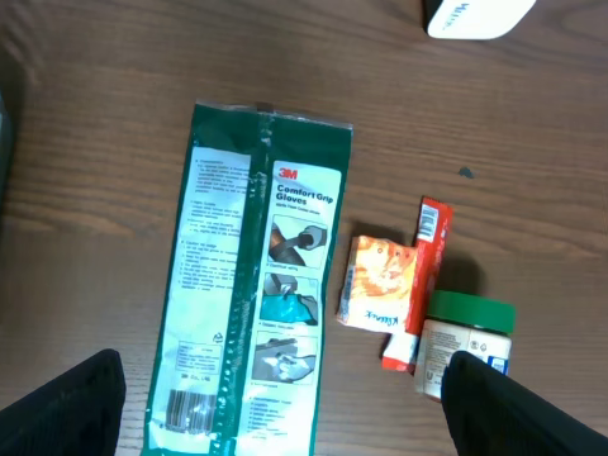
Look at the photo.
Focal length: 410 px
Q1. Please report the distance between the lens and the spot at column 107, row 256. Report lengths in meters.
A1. The depth is 0.323 meters.

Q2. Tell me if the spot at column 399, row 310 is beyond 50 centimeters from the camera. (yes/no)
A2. No.

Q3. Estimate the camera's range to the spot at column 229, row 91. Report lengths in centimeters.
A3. Close to 36.0 centimeters.

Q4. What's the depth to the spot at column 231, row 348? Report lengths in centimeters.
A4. 32.3 centimeters, roughly.

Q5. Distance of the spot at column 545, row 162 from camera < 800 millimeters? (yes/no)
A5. Yes.

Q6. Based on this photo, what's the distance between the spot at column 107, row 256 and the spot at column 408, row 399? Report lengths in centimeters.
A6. It comes to 28.4 centimeters.

